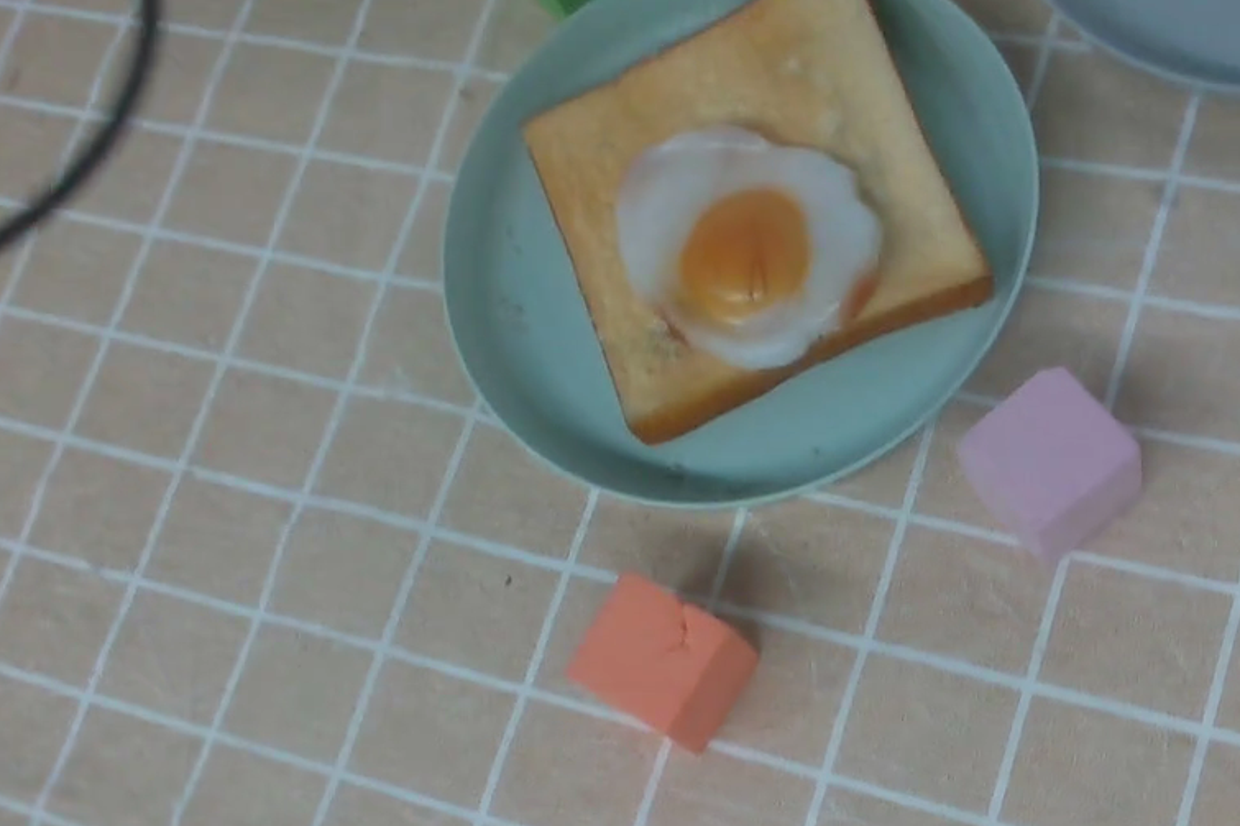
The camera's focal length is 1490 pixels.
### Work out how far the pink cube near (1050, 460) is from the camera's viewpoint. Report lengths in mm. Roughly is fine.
The pink cube near (1050, 460) has a depth from the camera of 395 mm.

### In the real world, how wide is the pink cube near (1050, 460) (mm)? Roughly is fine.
To fit around the pink cube near (1050, 460), the fingers should spread 45 mm.

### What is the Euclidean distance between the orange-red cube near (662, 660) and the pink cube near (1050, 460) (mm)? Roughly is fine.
The distance from the orange-red cube near (662, 660) to the pink cube near (1050, 460) is 118 mm.

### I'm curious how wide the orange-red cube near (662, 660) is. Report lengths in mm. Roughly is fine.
Width-wise, the orange-red cube near (662, 660) comes in at 46 mm.

